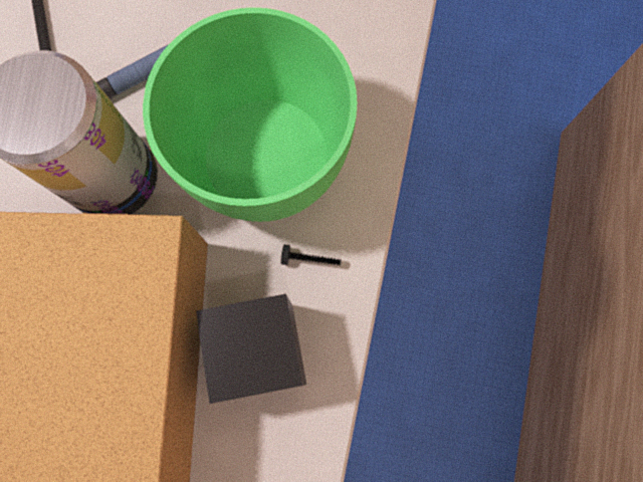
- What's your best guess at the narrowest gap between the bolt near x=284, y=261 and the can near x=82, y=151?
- about 10.2 cm
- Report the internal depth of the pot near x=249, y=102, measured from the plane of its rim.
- about 8.5 cm
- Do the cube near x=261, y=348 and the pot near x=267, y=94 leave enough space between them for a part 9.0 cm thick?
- no
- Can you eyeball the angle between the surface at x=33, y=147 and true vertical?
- about 90°
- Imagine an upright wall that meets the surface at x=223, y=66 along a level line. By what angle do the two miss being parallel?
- about 10°
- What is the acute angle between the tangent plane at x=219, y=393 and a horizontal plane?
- about 0°
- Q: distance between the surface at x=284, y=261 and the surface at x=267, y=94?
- about 12.4 cm
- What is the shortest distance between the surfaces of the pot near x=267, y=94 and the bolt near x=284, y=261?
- about 1.8 cm
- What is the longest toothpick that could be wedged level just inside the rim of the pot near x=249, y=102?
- about 11.7 cm
